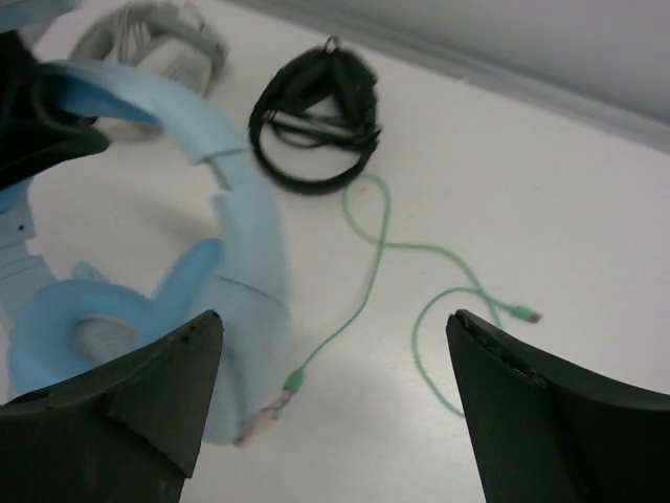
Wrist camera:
Q1. How far into the scene is the point at [225, 160], counting from the camera?
[a] 0.178 meters [b] 0.102 meters [c] 0.059 meters
A1. a

Q2. For the log: distance between the point at [560, 241] and the point at [225, 160]?
[a] 0.449 meters [b] 0.641 meters
A2. a

Q3. Can you tell me which is farther away, the point at [474, 58] or the point at [419, 283]?
[a] the point at [474, 58] [b] the point at [419, 283]
A3. a

Q4. Of the point at [556, 165] and the point at [232, 148], which one is farther from the camera?
[a] the point at [556, 165] [b] the point at [232, 148]
A4. a

Q5. Give the depth of the point at [576, 224] relative to the camera.
[a] 0.260 meters [b] 0.501 meters
A5. b

Q6. depth from camera for the point at [560, 241]
[a] 0.287 meters [b] 0.496 meters
A6. b

